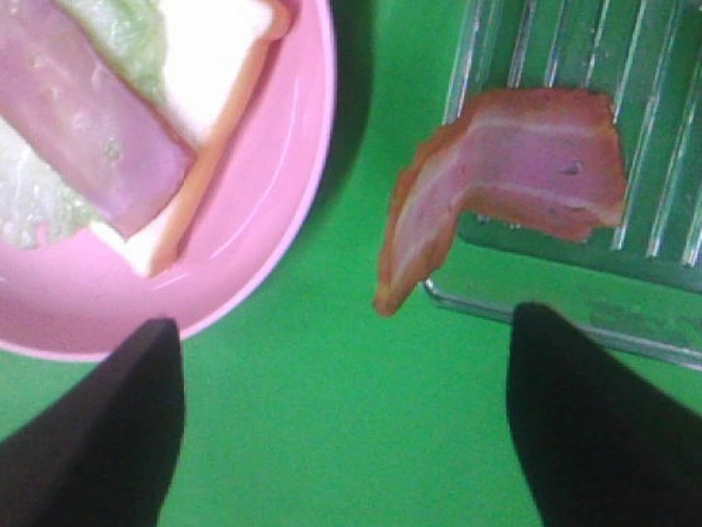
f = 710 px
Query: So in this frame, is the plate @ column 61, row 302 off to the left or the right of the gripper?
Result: left
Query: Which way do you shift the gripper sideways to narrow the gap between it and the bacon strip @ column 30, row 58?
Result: left
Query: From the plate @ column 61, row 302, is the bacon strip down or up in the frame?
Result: up
